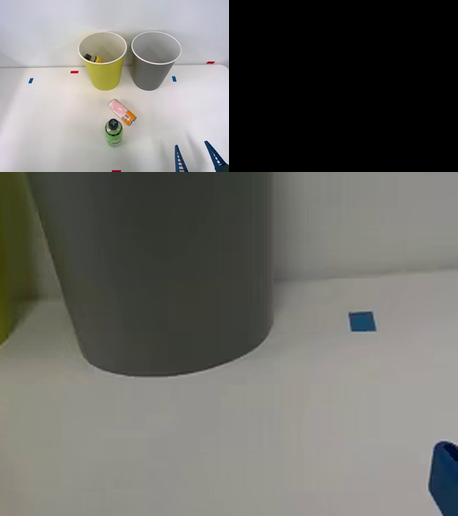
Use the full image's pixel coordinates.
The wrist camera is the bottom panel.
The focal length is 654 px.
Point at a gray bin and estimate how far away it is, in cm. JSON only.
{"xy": [152, 204], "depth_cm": 41.4}
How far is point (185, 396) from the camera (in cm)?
43.4
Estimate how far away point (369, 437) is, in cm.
36.6
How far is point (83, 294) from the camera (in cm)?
46.3
